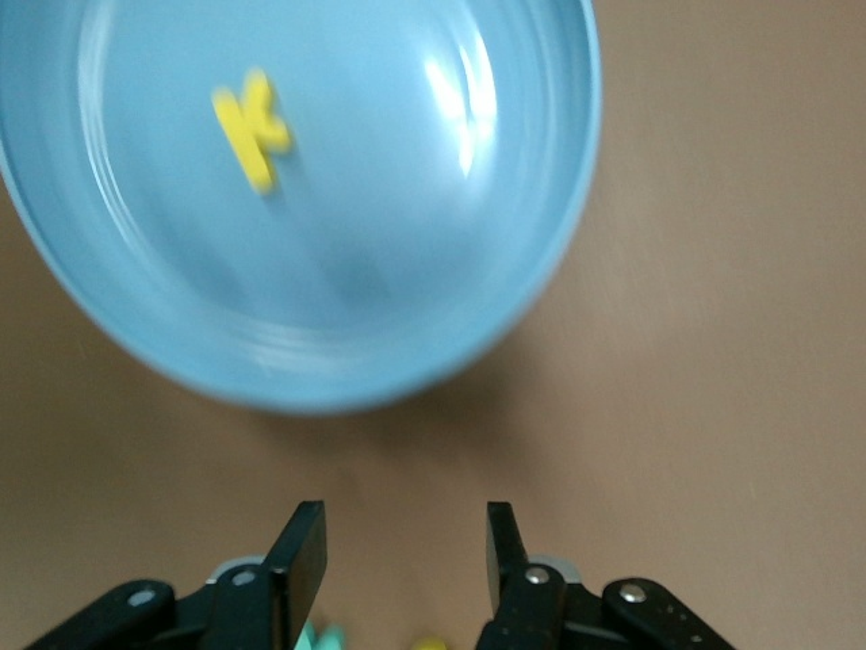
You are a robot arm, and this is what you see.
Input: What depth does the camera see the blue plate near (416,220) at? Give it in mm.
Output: 191 millimeters
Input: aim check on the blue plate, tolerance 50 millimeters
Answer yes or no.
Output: No
